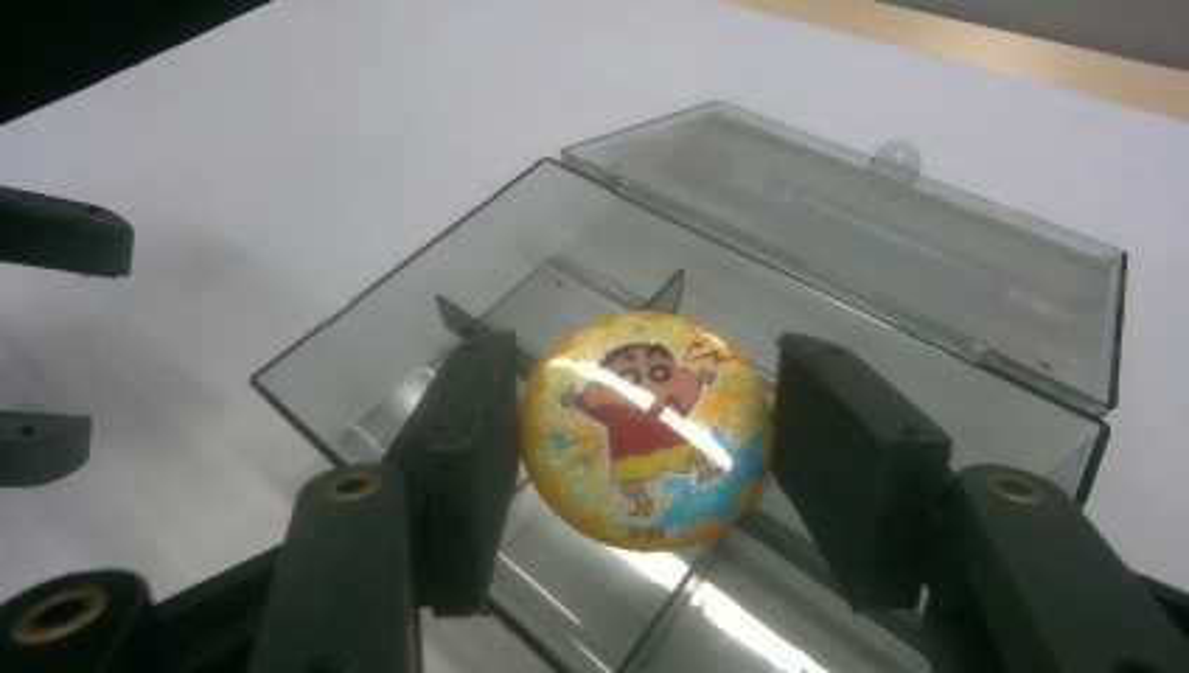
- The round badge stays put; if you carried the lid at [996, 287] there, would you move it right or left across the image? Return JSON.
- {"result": "left"}
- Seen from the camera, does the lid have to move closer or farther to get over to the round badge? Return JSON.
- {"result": "closer"}
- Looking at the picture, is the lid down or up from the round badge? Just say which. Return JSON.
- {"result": "up"}
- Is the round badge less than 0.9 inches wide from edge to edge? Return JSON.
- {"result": false}
